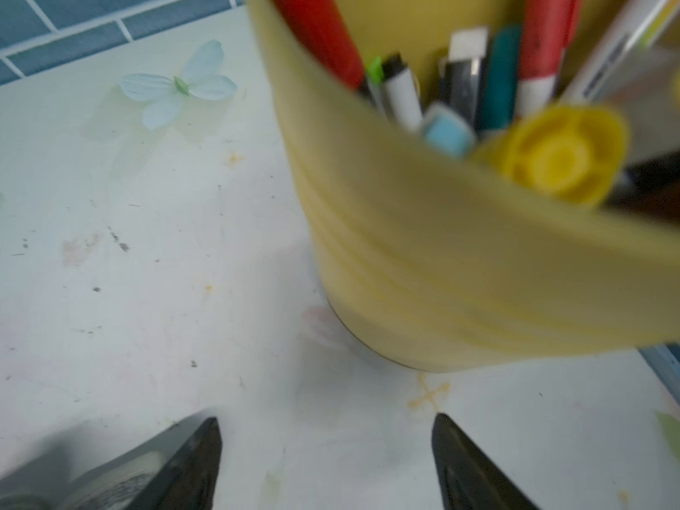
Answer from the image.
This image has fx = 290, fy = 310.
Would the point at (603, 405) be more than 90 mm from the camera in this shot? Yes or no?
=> yes
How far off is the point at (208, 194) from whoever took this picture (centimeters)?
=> approx. 21.4 cm
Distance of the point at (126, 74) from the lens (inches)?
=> approx. 10.5 in
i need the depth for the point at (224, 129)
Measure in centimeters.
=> approx. 23.9 cm
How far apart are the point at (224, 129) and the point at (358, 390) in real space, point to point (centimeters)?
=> approx. 21.9 cm
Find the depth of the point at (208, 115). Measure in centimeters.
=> approx. 24.6 cm
